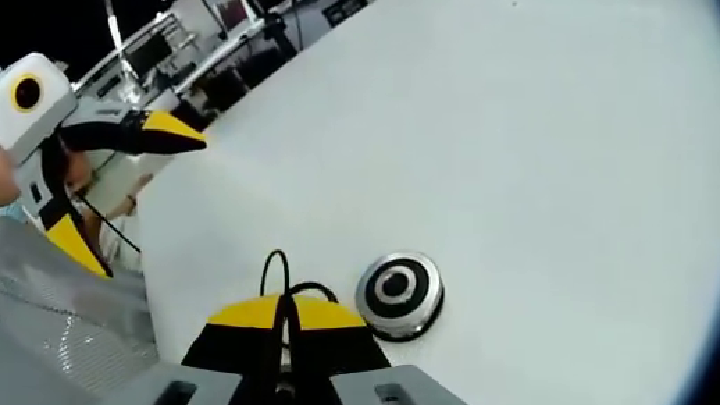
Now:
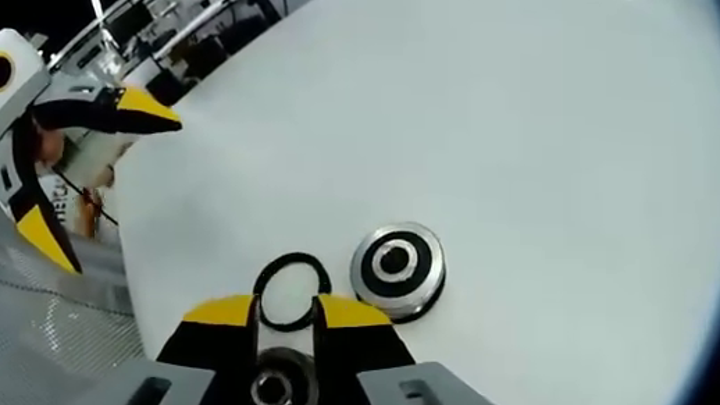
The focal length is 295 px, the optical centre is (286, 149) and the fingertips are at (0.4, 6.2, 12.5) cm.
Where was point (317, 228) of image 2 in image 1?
[328, 254]
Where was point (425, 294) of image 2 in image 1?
[424, 314]
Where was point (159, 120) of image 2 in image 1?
[184, 139]
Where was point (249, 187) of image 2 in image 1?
[267, 217]
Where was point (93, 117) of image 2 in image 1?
[119, 140]
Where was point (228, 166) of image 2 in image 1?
[247, 197]
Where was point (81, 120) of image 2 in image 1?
[107, 143]
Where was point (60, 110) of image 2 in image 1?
[86, 133]
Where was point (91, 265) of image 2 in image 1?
[112, 289]
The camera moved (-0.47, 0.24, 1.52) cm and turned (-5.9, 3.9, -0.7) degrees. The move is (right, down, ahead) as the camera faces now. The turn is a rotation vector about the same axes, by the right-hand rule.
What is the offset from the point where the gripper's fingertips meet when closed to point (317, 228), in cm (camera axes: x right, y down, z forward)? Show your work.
In image 1: (328, 254)
Lens distortion: too large to triangulate
Estimated depth ≈ 16.9 cm
Right of the camera ≈ 1.8 cm
Down from the camera ≈ 4.7 cm
Offset = (right, down, depth) - fingertips = (1.8, 4.7, 16.9) - (0.4, 6.2, 12.5) = (1.4, -1.5, 4.4) cm
Would closing now pinch that exact spot? no
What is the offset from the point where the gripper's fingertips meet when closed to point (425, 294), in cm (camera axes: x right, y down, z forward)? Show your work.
In image 1: (424, 314)
Lens distortion: significant, but it mostly cancels in the depth
Corrected for the turn = (424, 314) rotated by (5.9, -3.9, 0.7) degrees = (393, 274)
Shift in x = 393 - 425 = -32 px
Pixels from centre = 393 - 286 = 107 px
Depth = (focal length × move right - pixels from centre × move ahead) / shift = (295 × (-0.47) - 107 × 1.52) / (-32) = (-138.65 - 162.64) / (-32) = -301.29 / (-32) = 9.4 cm
Right of the camera ≈ 5.4 cm
Down from the camera ≈ 5.6 cm
Offset = (right, down, depth) - fingertips = (5.4, 5.6, 9.4) - (0.4, 6.2, 12.5) = (5.0, -0.6, -3.1) cm
Would closing now pinch that exact spot? maybe
